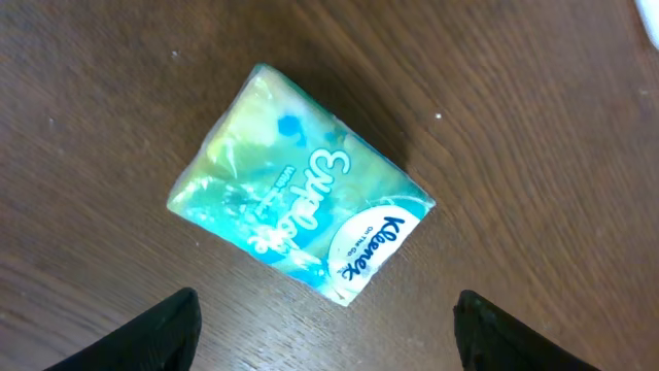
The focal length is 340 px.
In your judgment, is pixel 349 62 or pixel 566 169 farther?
pixel 566 169

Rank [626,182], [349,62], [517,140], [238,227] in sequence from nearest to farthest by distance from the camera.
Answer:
[238,227], [349,62], [517,140], [626,182]

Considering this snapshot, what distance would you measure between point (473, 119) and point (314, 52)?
73mm

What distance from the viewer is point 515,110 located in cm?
14.5

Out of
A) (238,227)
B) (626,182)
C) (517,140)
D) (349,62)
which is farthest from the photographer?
(626,182)

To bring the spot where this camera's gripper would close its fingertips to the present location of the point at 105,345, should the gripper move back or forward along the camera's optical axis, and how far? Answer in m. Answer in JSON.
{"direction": "back", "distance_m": 0.033}

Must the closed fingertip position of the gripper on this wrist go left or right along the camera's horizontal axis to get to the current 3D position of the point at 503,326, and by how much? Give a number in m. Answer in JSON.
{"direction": "right", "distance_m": 0.038}

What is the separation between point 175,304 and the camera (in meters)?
0.081

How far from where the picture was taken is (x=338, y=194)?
0.105 metres

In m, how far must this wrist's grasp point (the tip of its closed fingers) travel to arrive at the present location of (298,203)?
0.032

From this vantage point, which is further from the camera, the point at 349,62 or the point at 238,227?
the point at 349,62

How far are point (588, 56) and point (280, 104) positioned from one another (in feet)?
0.458

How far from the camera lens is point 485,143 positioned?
0.483ft

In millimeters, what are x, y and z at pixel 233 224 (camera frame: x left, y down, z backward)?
(29, 12, -103)

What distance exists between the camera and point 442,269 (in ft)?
0.541

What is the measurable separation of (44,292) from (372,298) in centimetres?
13.6

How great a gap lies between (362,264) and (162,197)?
0.079 meters

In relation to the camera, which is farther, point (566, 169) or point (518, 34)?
point (566, 169)

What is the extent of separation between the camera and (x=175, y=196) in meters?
0.102

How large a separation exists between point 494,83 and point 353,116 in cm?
6.2

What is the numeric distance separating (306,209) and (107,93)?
7.8 cm

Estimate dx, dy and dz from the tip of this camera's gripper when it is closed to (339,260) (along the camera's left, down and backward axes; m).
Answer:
(-0.004, -0.010, -0.016)

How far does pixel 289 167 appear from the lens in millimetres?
101

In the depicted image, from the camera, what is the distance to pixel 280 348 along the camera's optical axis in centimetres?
15.9

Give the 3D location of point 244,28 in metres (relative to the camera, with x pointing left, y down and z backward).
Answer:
(0.028, -0.053, -0.114)

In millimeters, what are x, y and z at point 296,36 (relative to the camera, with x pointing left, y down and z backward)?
(11, -52, -118)

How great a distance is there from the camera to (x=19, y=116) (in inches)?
4.25
